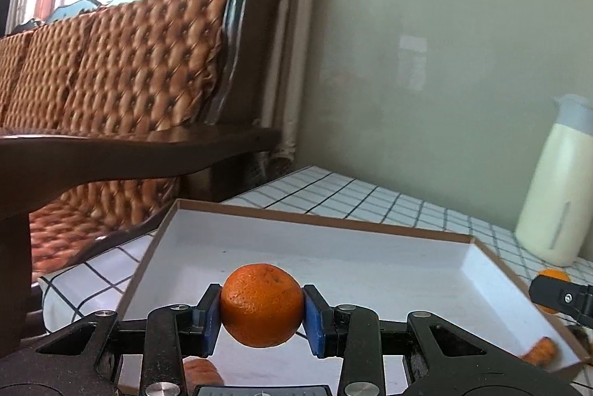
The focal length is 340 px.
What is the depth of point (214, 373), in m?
0.166
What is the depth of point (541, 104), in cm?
44.5
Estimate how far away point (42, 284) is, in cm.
24.2
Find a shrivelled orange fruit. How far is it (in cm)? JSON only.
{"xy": [261, 299], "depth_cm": 12.3}
